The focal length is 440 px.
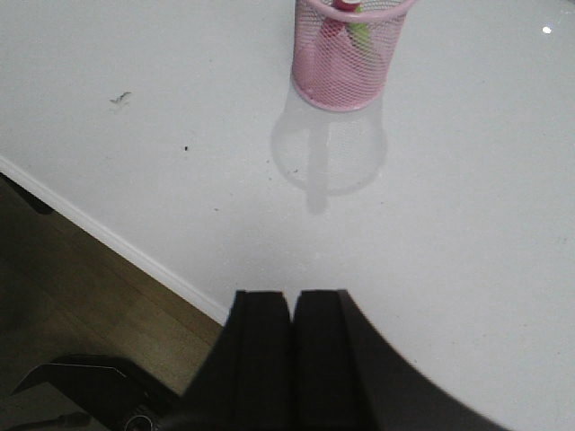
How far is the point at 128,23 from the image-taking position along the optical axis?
1.315 ft

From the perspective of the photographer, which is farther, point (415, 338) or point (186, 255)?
point (186, 255)

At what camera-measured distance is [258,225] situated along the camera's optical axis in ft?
1.048

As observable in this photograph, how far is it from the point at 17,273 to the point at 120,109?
87.0 centimetres

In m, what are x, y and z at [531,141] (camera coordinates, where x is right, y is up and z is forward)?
(0.197, 0.051, 0.356)

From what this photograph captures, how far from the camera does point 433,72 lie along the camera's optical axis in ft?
1.261

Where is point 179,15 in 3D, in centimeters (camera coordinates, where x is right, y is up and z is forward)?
(-9.6, 17.3, 40.7)

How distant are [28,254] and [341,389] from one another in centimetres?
116.1

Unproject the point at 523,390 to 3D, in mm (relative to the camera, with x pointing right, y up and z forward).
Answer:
(148, -115, 276)

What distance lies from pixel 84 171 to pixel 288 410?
307mm

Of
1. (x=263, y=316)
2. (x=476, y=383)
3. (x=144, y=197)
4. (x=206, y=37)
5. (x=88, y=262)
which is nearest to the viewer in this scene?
(x=263, y=316)

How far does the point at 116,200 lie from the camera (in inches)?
12.82

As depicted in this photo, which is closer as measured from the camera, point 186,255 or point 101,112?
point 186,255

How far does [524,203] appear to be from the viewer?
33.2 cm

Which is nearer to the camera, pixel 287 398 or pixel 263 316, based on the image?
pixel 287 398

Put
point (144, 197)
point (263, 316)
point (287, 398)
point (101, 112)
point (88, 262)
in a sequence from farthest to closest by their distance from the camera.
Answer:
1. point (88, 262)
2. point (101, 112)
3. point (144, 197)
4. point (263, 316)
5. point (287, 398)

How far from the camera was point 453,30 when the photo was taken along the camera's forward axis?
1.333 feet

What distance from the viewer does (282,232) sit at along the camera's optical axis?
318mm

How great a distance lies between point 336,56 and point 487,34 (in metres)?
0.182

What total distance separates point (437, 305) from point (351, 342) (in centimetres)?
22.9

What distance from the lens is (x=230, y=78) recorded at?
1.237ft

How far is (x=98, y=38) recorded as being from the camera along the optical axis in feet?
1.288

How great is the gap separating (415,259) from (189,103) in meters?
0.216
